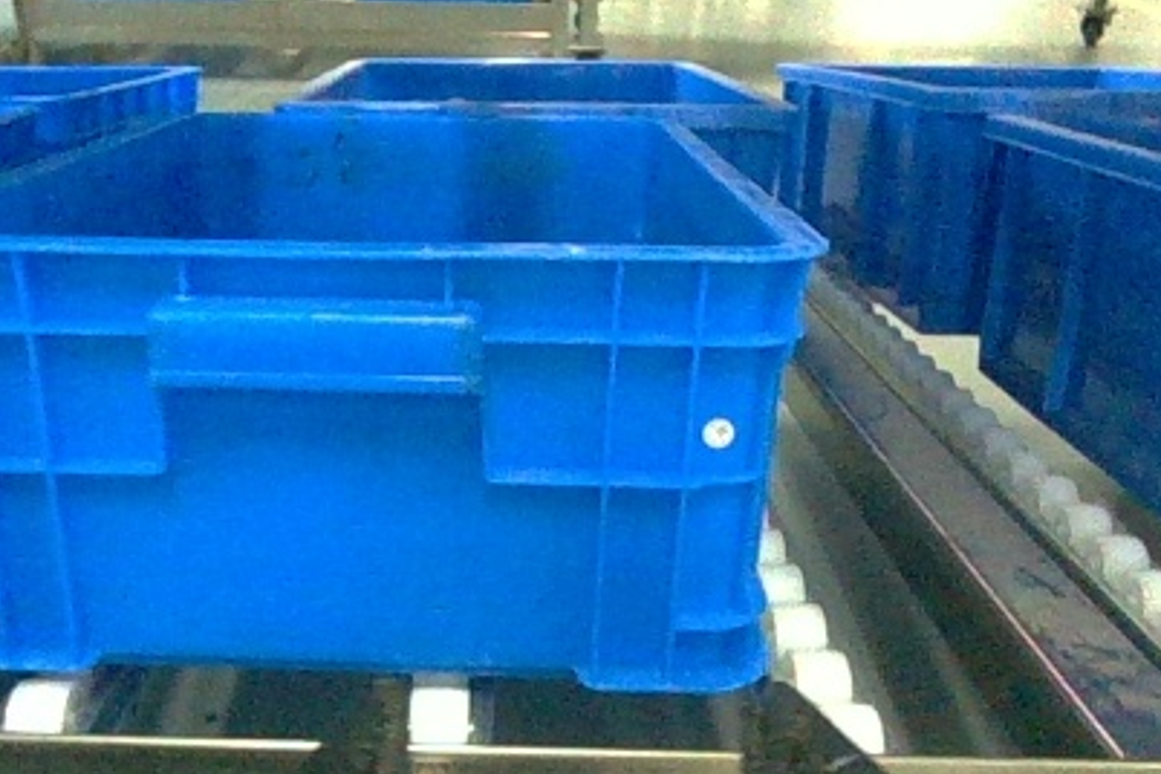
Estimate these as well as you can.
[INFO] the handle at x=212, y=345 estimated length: 10.2 centimeters
